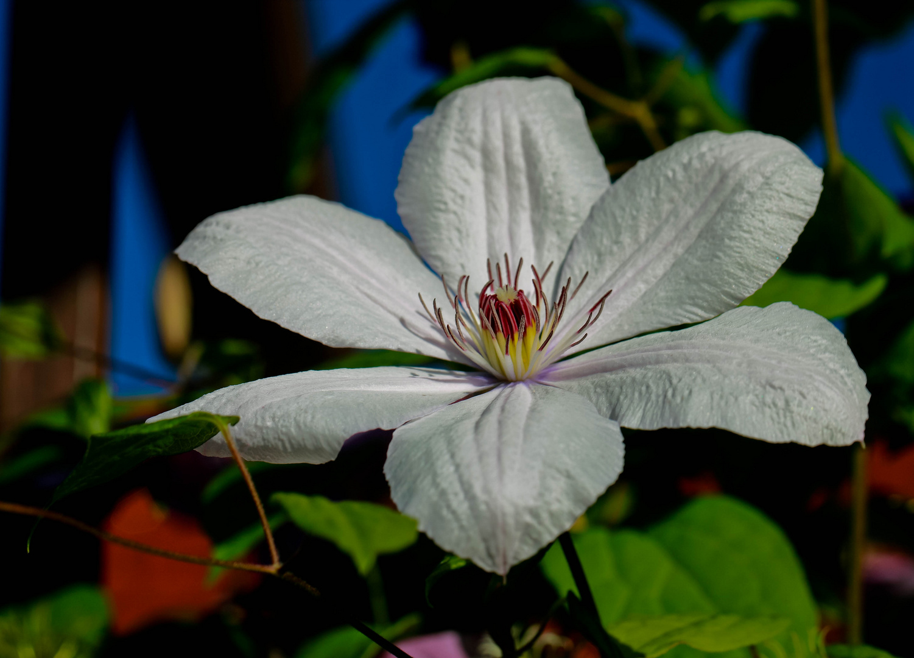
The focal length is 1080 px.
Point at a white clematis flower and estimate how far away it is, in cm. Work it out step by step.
Pixel: (536, 314)
Opposite edges: (168, 413), (837, 331)
Apparent size = sqrt((837 - 168)**2 + (413 - 331)**2) = 674 px
Actual size ~ 13.1 cm
Distance from the camera = focal length * actual size / apparent size = 1080 * 13.1 / 674 = 21.0 cm
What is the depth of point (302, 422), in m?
0.19
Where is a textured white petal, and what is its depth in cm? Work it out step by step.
Pixel: (326, 407)
Opposite edges: (150, 418), (490, 380)
Apparent size = sqrt((490 - 150)**2 + (418 - 380)**2) = 342 px
Actual size ~ 6.0 cm
Distance from the camera = focal length * actual size / apparent size = 1080 * 6.0 / 342 = 18.9 cm
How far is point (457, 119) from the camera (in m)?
0.24
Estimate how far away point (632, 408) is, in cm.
18.4
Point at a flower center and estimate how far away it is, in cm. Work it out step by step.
Pixel: (510, 321)
Opposite edges: (430, 316), (590, 325)
Apparent size = sqrt((590 - 430)**2 + (325 - 316)**2) = 160 px
Actual size ~ 3.3 cm
Distance from the camera = focal length * actual size / apparent size = 1080 * 3.3 / 160 = 22.3 cm
